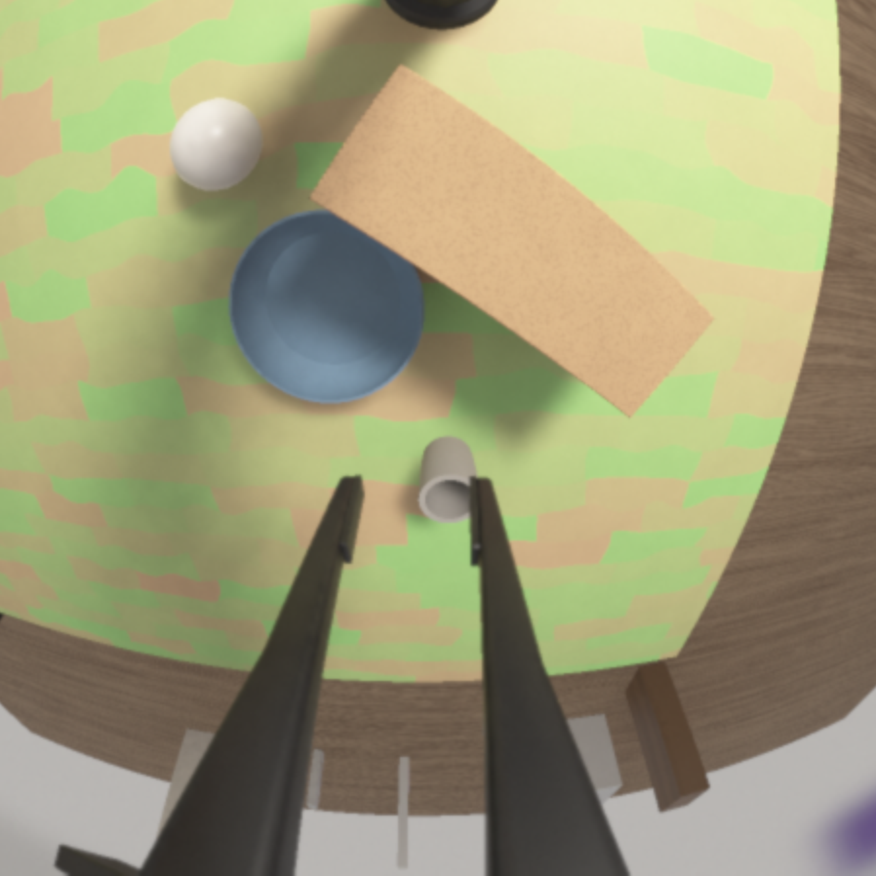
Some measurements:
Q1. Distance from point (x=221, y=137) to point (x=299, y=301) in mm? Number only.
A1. 142

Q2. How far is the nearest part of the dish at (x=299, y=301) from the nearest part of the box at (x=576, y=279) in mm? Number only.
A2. 8

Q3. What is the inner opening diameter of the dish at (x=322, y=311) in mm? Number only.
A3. 140

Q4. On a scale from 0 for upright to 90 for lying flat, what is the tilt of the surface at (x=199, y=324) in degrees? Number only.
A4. 90

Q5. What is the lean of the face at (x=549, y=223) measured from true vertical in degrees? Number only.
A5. 90

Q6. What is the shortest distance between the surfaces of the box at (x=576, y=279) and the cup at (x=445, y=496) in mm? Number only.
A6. 126

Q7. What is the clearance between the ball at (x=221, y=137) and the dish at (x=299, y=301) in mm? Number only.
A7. 41

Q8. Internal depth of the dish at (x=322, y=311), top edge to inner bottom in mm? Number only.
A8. 32

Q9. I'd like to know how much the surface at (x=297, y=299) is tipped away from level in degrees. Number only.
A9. 0

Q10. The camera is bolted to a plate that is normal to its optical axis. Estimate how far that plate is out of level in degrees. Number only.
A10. 31

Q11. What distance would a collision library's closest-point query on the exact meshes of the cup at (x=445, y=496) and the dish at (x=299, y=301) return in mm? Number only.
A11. 77

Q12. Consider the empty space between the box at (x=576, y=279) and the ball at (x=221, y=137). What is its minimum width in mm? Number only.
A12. 70

